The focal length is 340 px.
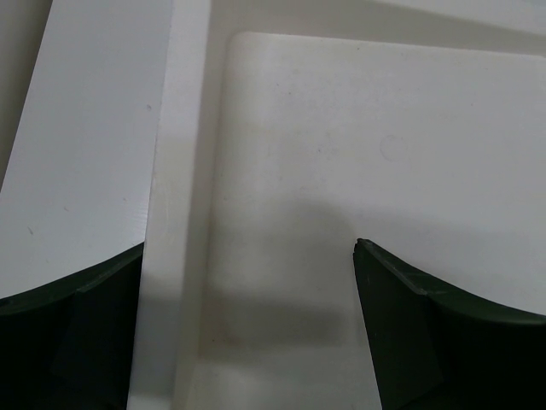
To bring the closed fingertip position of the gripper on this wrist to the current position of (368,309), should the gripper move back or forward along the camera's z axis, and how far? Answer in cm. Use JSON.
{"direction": "back", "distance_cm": 2.3}

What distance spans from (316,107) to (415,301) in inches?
3.88

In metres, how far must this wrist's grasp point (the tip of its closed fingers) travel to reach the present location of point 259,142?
0.046

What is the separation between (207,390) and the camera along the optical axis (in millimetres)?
142

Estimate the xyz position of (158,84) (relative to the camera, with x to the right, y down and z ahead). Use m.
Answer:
(-0.139, -0.150, 0.403)

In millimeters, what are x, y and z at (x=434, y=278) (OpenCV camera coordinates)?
(48, 21, 98)

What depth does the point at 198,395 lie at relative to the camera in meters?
0.141

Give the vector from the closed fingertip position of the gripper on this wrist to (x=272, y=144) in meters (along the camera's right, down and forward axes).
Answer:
(0.006, -0.045, 0.001)

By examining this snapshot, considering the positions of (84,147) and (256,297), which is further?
(84,147)

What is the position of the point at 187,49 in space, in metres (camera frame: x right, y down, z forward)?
(-0.031, -0.057, 0.120)

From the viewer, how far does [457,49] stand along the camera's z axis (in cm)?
15.6

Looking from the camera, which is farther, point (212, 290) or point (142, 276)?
point (212, 290)

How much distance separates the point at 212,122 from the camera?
135 millimetres

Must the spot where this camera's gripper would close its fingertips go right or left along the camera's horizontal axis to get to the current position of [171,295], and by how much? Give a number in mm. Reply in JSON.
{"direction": "left", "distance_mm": 30}

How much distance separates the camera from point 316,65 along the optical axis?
0.508 feet

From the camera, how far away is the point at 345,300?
143 mm

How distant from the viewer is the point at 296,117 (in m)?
0.152

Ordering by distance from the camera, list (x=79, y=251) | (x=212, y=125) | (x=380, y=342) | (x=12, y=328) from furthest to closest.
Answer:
1. (x=79, y=251)
2. (x=212, y=125)
3. (x=380, y=342)
4. (x=12, y=328)

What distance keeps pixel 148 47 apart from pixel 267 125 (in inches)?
13.33

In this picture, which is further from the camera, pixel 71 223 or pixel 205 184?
pixel 71 223

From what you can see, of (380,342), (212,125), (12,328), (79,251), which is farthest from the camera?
(79,251)

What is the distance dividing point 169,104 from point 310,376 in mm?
119

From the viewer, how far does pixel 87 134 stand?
396 millimetres

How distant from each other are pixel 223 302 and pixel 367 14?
14.2 centimetres

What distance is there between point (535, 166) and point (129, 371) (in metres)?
0.187

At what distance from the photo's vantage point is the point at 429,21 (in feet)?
0.483

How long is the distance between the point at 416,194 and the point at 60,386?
0.142 metres
